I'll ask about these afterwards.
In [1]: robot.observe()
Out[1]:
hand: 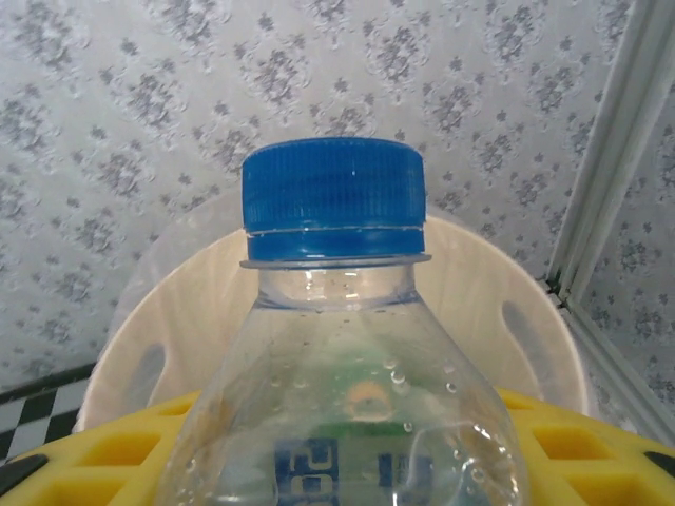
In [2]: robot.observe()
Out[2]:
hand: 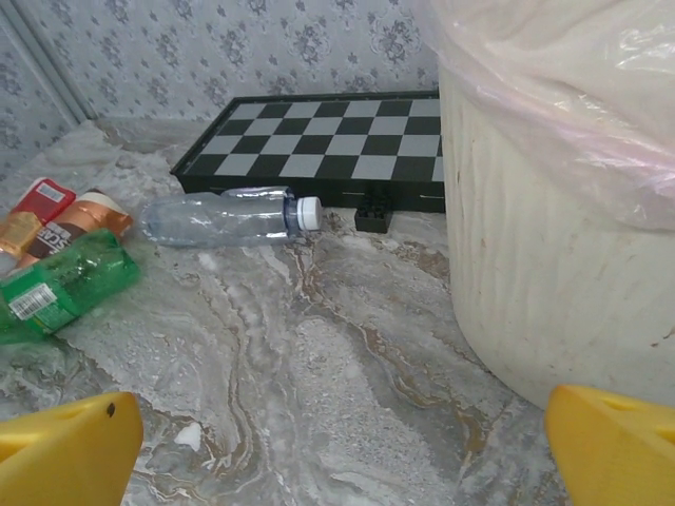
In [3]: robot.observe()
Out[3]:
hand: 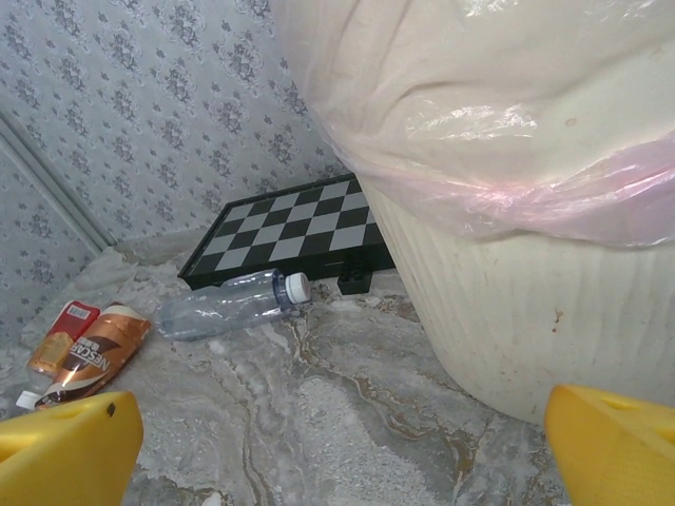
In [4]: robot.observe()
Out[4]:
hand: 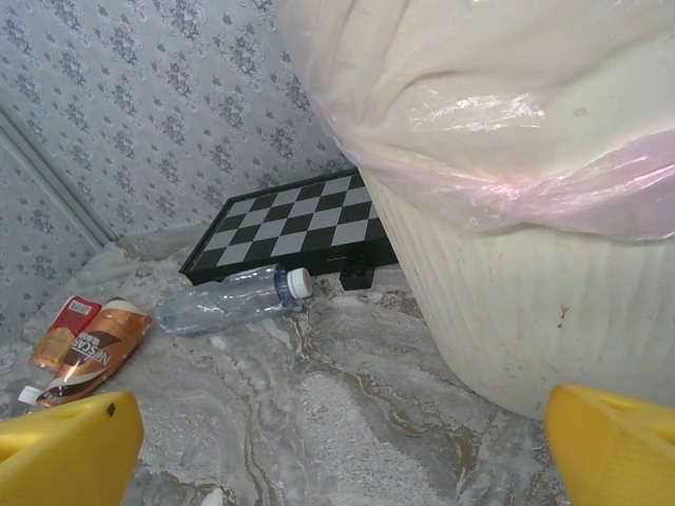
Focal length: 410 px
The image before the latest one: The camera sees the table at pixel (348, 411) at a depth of 34.7 centimeters.
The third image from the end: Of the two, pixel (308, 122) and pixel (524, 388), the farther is pixel (308, 122).
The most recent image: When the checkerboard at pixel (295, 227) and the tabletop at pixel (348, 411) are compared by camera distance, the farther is the checkerboard.
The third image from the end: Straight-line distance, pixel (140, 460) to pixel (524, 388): 26.9 centimeters.
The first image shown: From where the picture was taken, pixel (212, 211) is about 30.0 centimeters away.
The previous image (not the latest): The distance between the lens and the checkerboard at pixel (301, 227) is 53.3 centimeters.
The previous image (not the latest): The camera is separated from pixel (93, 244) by 85.6 centimeters.
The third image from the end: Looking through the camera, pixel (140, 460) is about 29.0 centimeters away.
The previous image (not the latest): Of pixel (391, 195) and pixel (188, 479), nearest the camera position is pixel (391, 195).
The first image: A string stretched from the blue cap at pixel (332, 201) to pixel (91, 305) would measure 53.9 centimeters.
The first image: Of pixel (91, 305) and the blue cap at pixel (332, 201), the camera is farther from pixel (91, 305).
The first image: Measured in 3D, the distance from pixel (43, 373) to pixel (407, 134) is 58.6 centimeters.
